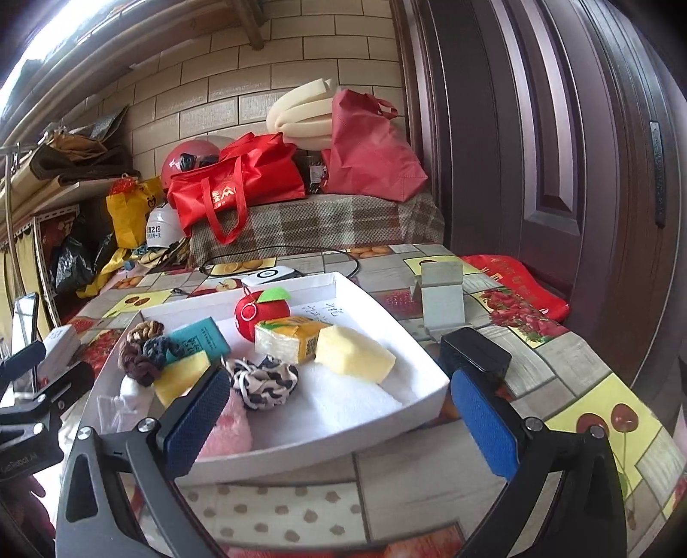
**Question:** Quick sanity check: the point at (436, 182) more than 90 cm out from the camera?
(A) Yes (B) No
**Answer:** (B) No

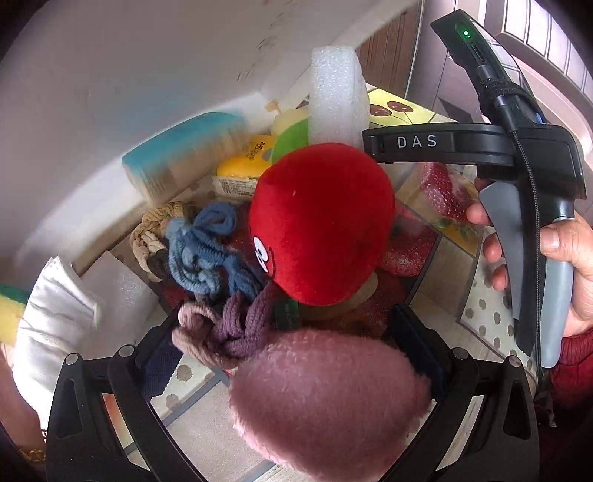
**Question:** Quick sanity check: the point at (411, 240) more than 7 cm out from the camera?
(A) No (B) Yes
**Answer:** (B) Yes

